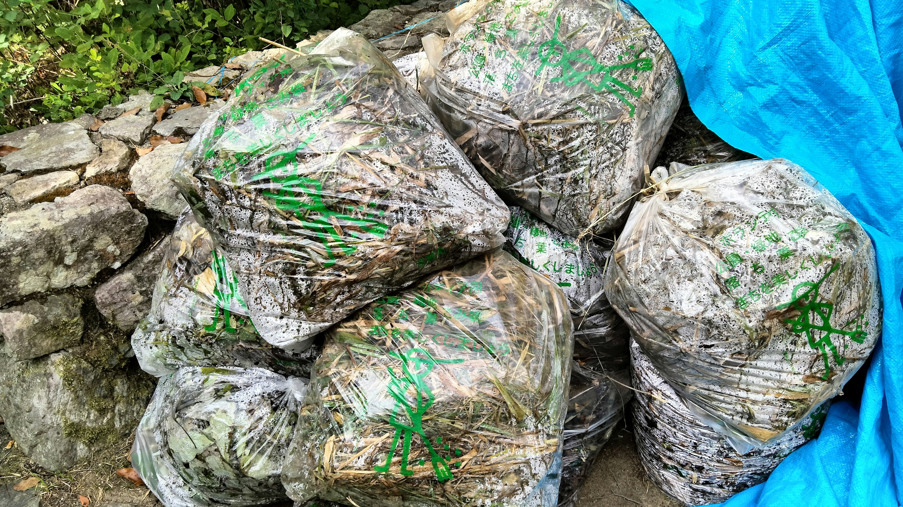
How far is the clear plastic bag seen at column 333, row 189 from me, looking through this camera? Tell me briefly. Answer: Estimated at 101.1 cm.
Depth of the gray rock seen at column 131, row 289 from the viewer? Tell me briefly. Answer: Somewhere near 145.9 cm.
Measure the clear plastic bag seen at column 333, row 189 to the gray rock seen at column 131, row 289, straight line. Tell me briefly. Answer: About 68.9 cm apart.
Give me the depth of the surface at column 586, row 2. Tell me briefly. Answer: 116.9 cm.
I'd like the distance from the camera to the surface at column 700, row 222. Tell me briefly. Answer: Roughly 105.5 cm.
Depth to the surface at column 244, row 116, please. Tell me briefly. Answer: 106.3 cm.
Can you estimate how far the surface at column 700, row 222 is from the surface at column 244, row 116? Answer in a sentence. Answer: I get 70.7 cm.
